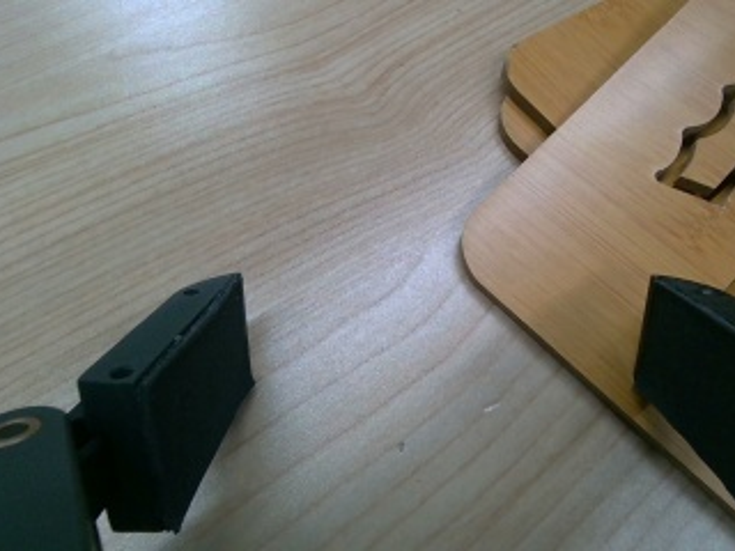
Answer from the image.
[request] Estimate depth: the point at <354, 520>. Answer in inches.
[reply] The camera is 3.7 in from the point at <354, 520>.
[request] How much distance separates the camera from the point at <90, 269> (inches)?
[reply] 4.4 in or so.
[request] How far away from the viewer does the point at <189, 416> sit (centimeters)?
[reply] Roughly 6.9 cm.
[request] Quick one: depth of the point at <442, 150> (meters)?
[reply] Estimated at 0.127 m.
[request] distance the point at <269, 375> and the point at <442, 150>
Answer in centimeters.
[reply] 7.0 cm
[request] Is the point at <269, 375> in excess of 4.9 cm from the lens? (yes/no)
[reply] Yes
